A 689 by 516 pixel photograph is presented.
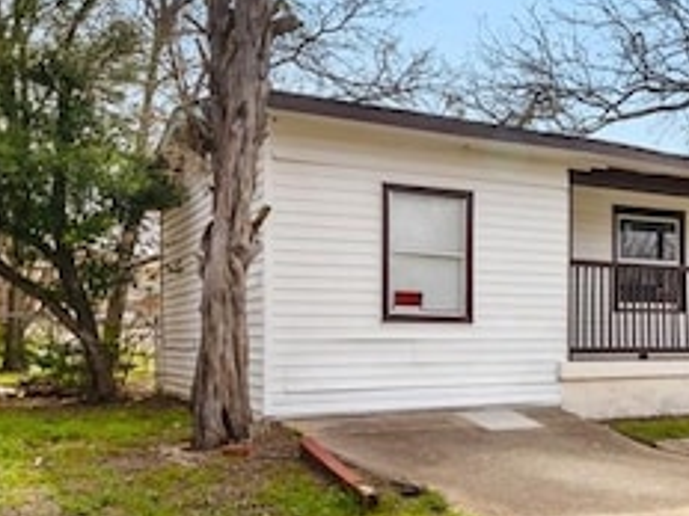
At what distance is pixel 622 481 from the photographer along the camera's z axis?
6301 millimetres

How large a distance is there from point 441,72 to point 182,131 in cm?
974

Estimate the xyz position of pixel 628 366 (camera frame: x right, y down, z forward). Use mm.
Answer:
(3360, 1264, 9929)

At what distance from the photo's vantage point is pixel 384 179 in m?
9.35

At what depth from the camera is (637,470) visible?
22.1 feet

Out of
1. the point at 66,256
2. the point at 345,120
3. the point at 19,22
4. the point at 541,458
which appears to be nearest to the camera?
the point at 541,458

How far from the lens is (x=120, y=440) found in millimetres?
7827

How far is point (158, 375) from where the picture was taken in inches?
491

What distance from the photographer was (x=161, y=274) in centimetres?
1221

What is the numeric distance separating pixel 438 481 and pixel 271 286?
3.22m

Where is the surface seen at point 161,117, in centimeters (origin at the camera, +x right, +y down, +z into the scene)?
(-298, -233, 1659)

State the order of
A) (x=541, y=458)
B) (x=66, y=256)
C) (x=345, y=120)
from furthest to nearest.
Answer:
(x=66, y=256) → (x=345, y=120) → (x=541, y=458)

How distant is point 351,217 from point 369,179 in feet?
1.49

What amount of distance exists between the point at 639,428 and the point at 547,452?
209 cm

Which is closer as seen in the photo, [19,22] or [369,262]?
[369,262]

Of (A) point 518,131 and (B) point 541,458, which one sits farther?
(A) point 518,131

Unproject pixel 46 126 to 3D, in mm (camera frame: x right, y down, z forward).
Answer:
(-3134, -1365, 10743)

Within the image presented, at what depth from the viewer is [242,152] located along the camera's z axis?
24.2ft

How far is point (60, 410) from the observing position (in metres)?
10.3

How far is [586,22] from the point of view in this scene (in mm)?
21826

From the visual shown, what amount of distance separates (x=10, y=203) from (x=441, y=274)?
4.52 metres

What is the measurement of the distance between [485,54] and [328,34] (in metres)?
5.90
